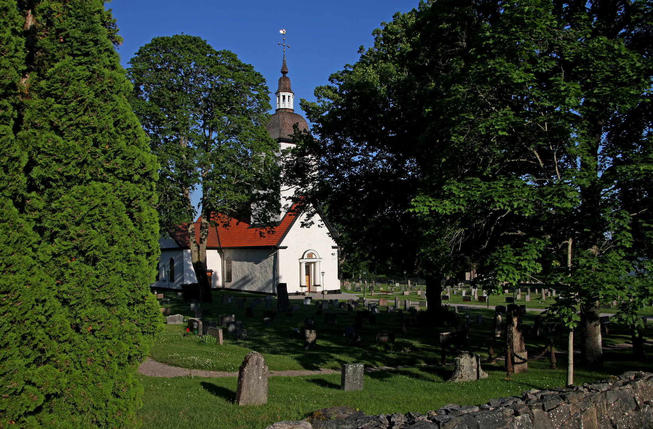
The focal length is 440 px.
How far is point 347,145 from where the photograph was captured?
1936cm

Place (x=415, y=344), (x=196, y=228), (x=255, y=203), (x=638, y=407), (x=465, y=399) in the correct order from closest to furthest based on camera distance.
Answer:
(x=638, y=407) < (x=465, y=399) < (x=415, y=344) < (x=255, y=203) < (x=196, y=228)

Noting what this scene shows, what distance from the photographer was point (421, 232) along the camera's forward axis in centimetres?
1128

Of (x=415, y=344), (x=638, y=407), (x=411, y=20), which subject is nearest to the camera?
(x=638, y=407)

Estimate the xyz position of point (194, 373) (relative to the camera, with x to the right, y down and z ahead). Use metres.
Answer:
(-3.37, 4.07, 11.24)

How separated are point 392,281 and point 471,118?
44.2 metres

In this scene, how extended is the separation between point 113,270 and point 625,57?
10234 mm

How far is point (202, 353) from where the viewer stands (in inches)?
523

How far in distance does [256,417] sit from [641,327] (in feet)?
22.8

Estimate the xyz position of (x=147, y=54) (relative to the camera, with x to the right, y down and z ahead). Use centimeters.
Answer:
(-1044, -934, 2570)

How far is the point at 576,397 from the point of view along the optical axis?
21.6 ft

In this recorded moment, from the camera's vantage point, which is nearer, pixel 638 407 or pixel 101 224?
pixel 101 224

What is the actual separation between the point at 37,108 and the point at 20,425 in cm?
352

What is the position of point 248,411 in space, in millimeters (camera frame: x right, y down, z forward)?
(-1337, 3404, 7598)

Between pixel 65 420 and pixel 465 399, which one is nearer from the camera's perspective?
pixel 65 420

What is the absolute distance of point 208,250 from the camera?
134ft

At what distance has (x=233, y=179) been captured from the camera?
2697 cm

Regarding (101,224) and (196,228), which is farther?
(196,228)

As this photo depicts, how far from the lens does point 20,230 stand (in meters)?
4.80

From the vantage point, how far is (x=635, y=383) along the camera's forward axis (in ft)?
24.0

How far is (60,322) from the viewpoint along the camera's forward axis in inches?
199

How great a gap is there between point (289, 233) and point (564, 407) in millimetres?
30628

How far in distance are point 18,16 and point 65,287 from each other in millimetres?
3164
